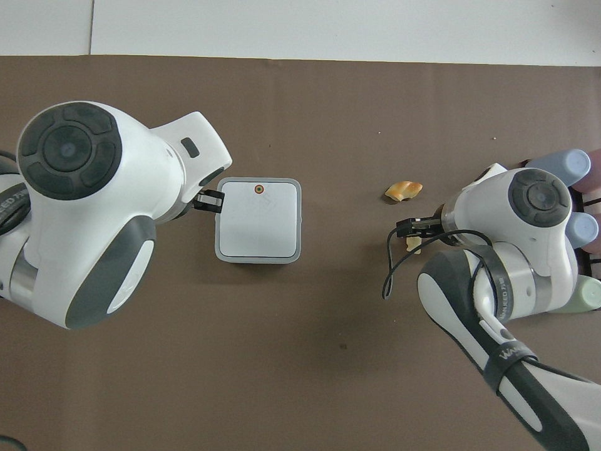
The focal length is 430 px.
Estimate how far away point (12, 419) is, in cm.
81.7
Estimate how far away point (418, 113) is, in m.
0.920
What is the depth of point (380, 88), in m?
0.928
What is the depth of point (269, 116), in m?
0.916
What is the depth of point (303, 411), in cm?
82.6
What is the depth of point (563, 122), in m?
0.918
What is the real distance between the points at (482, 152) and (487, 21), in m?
0.306
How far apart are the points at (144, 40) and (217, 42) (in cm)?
15.9
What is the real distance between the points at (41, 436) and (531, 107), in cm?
119.5
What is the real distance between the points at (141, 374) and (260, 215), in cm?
39.4
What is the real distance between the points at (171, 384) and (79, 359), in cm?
18.5
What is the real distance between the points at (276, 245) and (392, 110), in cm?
41.4
